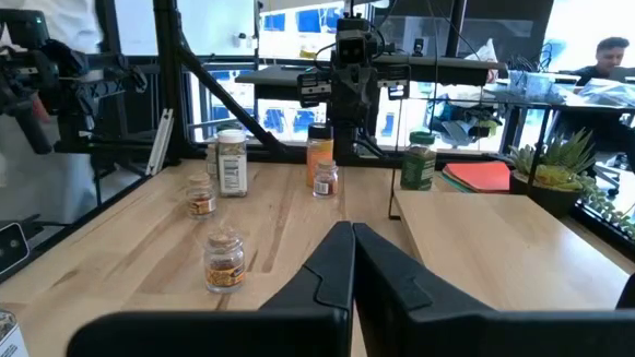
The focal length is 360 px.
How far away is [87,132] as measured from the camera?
2.669 ft

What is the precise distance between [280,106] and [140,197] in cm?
63.1

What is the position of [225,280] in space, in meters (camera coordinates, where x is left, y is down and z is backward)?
(0.094, 0.104, -0.363)

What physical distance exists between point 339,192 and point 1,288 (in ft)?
1.498

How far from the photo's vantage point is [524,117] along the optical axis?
2484 mm

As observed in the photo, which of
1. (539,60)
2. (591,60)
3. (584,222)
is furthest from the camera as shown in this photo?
(539,60)

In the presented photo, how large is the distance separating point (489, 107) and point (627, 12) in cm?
118.3

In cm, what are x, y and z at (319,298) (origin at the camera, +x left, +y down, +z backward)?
(0.0, 2.1, -6.2)

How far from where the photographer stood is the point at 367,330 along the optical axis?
8.4 cm

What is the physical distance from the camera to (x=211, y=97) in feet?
2.578

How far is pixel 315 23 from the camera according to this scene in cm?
308.9

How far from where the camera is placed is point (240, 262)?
37.1 cm

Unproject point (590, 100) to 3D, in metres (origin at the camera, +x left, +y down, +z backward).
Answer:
(-1.706, -0.485, -2.177)

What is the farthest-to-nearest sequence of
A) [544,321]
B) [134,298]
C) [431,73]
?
[431,73] → [134,298] → [544,321]

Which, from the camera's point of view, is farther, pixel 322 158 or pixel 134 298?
pixel 322 158

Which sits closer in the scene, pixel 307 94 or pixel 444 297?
pixel 444 297

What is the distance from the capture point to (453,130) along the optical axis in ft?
9.613

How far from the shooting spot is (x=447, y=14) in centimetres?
142.1

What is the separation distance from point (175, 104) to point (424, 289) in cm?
76.1

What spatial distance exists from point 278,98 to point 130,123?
188.7 cm

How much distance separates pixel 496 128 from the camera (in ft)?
9.030

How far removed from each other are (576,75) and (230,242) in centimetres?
263.6

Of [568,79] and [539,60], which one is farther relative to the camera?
[539,60]
